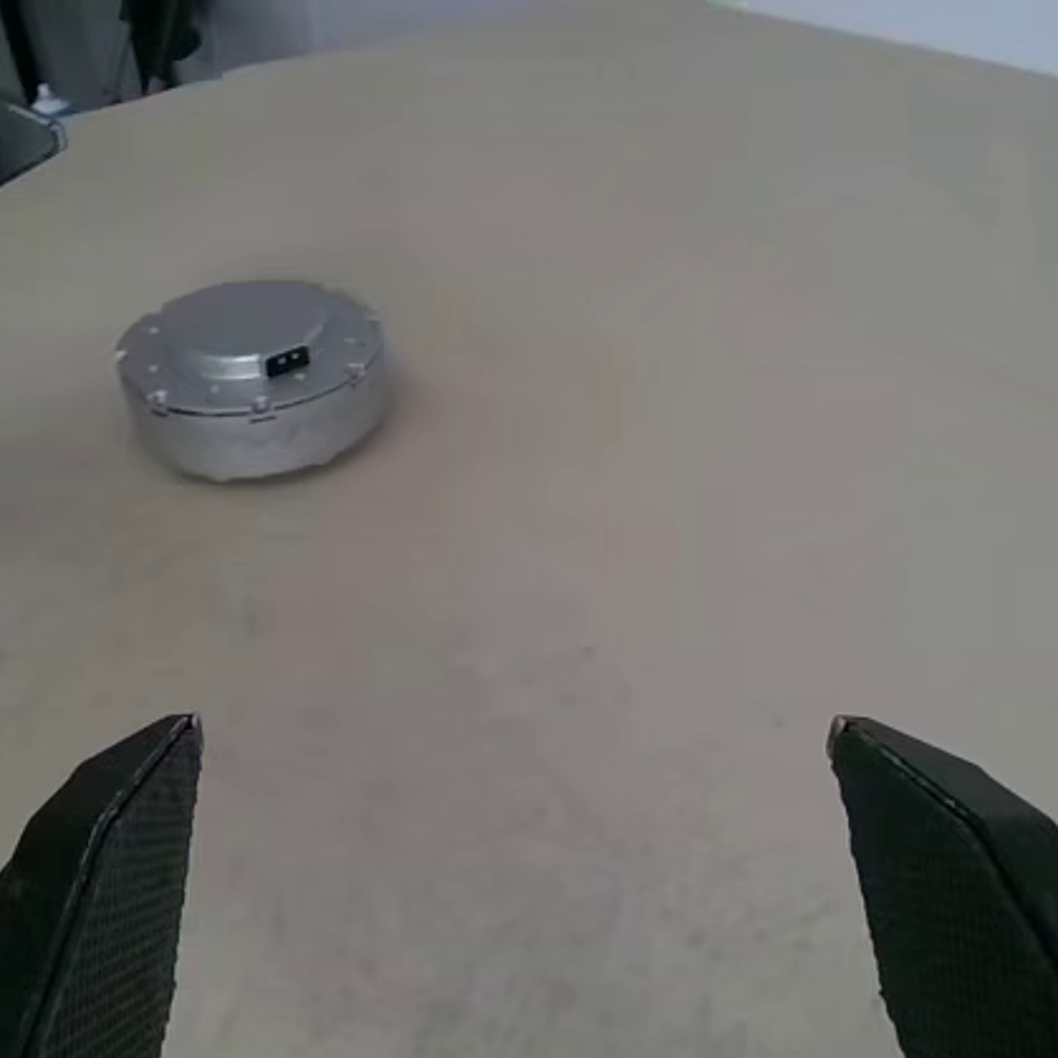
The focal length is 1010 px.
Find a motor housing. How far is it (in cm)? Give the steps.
Location: (251, 380)
Opposite edges: (128, 404), (386, 352)
Apparent span = √((386 - 128)² + (404 - 352)²) = 263 px
Real span ≈ 8.9 cm
Depth = focal length × real span / apparent span = 1010 × 8.9 / 263 = 34.2 cm
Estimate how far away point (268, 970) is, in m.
0.21
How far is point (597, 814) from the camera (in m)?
0.23
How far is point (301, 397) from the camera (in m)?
0.33
